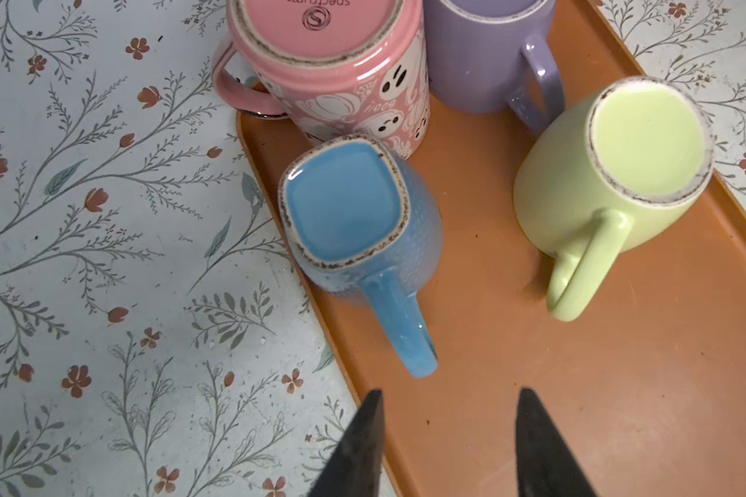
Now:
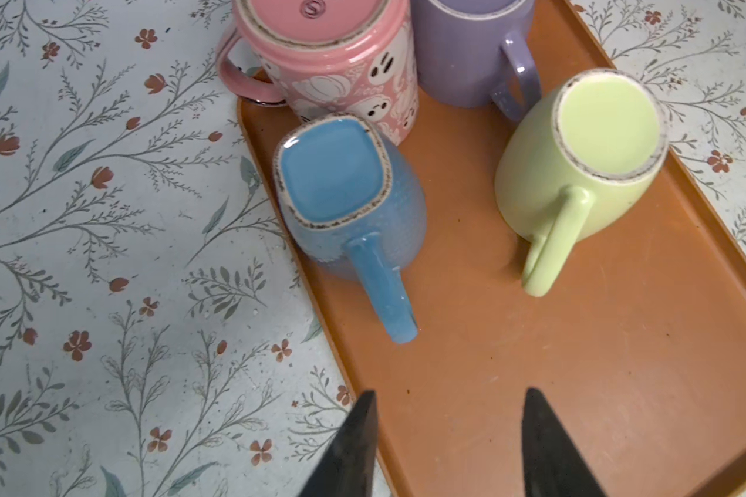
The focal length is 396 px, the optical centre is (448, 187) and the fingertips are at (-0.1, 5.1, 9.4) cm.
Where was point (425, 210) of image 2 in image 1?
[441, 228]
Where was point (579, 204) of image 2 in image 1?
[615, 229]
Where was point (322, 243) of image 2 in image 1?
[334, 277]
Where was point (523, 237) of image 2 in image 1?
[546, 254]
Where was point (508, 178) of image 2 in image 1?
[531, 193]
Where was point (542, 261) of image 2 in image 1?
[573, 287]
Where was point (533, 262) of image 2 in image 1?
[563, 286]
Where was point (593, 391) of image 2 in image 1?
[624, 416]
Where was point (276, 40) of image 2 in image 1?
[277, 56]
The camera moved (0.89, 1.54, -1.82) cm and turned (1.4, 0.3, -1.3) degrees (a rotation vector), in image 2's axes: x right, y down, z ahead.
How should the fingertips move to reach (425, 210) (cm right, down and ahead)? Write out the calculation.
In image 1: (441, 228)
Lens distortion: small
Without the rotation = (441, 228) rotated by (-1.4, -0.3, 1.3) degrees = (438, 238)
Shift in y = 238 - 210 = 28 px
Pixels from centre = 238 - 187 = 51 px
Depth = (focal length × move down - pixels from centre × move ahead) / shift = (396 × 1.54 - 51 × (-1.82)) / 28 = (609.84 - (-92.82)) / 28 = 702.66 / 28 = 25.1 cm
Right of the camera = (x - centre x) × depth / focal length = (425 - 448) × 25.1 / 396 = -1.5 cm
Down from the camera = (y - centre y) × depth / focal length = (210 - 187) × 25.1 / 396 = 1.5 cm
Offset = (right, down, depth) - fingertips = (-1.5, 1.5, 25.1) - (-0.1, 5.1, 9.4) = (-1.4, -3.6, 15.7) cm
Would closing now pinch that exact spot? no
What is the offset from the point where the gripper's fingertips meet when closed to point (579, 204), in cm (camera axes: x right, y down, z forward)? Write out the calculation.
In image 1: (615, 229)
Lens distortion: small
Without the rotation = (615, 229) rotated by (-1.4, -0.3, 1.3) degrees = (612, 242)
Shift in y = 242 - 204 = 38 px
Pixels from centre = 242 - 187 = 55 px
Depth = (focal length × move down - pixels from centre × move ahead) / shift = (396 × 1.54 - 55 × (-1.82)) / 38 = (609.84 - (-100.1)) / 38 = 709.94 / 38 = 18.7 cm
Right of the camera = (x - centre x) × depth / focal length = (579 - 448) × 18.7 / 396 = 6.2 cm
Down from the camera = (y - centre y) × depth / focal length = (204 - 187) × 18.7 / 396 = 0.8 cm
Offset = (right, down, depth) - fingertips = (6.2, 0.8, 18.7) - (-0.1, 5.1, 9.4) = (6.3, -4.3, 9.3) cm
Would closing now pinch that exact spot? no
